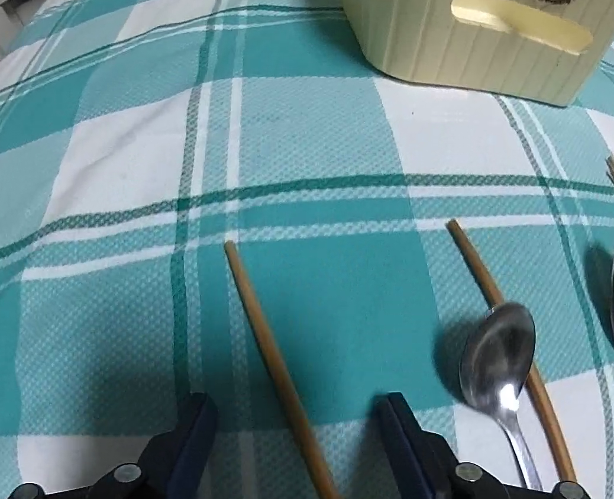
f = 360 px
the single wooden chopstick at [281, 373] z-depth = 121 millimetres
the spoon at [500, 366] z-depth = 103 millimetres
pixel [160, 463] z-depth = 71 millimetres
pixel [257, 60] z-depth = 196 millimetres
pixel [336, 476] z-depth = 105 millimetres
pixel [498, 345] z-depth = 103 millimetres
